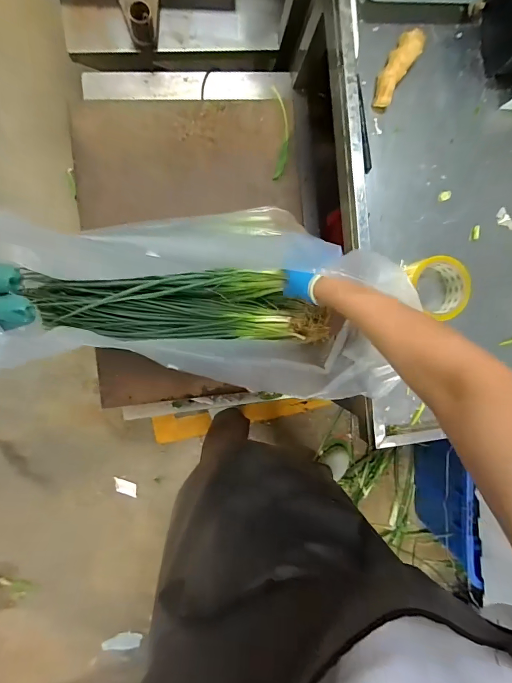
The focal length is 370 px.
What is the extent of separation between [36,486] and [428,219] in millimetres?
1486

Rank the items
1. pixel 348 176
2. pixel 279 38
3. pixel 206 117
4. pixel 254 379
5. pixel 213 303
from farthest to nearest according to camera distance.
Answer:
pixel 279 38 → pixel 206 117 → pixel 213 303 → pixel 348 176 → pixel 254 379

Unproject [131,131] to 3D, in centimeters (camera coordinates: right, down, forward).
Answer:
(-24.4, -41.0, 71.5)

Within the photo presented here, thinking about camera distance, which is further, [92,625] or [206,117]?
[92,625]

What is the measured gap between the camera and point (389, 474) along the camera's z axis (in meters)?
1.469

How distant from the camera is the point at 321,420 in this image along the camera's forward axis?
1411 millimetres

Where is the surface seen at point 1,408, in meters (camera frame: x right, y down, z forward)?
(-0.888, 0.234, 1.276)

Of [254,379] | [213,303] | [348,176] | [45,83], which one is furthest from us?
[45,83]

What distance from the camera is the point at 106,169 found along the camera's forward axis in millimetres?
726

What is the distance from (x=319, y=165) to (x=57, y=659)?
5.845 feet

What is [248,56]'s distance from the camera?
91.7 cm

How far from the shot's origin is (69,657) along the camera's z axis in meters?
1.277

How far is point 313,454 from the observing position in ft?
4.633

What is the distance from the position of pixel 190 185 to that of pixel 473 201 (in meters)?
0.529

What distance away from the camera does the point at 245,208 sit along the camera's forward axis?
77.0 centimetres

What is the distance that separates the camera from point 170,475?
1325 millimetres

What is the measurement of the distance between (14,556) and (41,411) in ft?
1.680

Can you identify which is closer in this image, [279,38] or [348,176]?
[348,176]

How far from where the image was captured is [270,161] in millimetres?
767

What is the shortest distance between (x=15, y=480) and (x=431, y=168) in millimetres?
1552

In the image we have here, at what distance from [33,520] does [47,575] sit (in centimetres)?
20.0

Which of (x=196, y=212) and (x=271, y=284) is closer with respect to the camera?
(x=271, y=284)

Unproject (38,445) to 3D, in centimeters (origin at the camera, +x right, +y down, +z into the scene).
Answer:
(-78.3, 37.4, 131.7)
